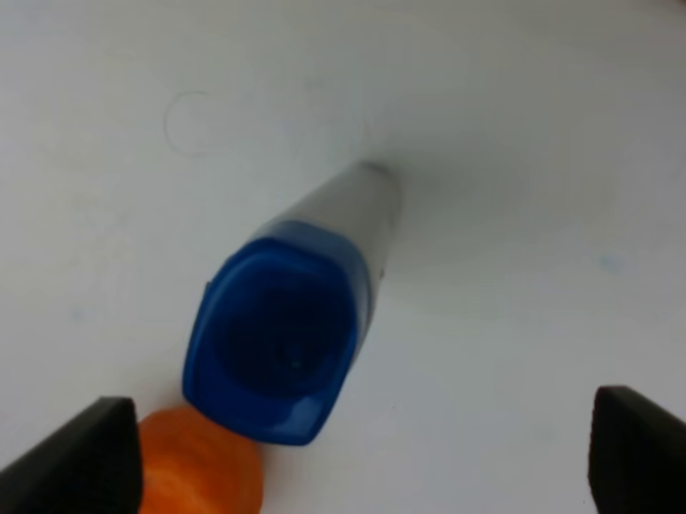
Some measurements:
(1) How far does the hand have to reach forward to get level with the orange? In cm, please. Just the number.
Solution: 12
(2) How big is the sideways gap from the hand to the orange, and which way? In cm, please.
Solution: 6 to the left
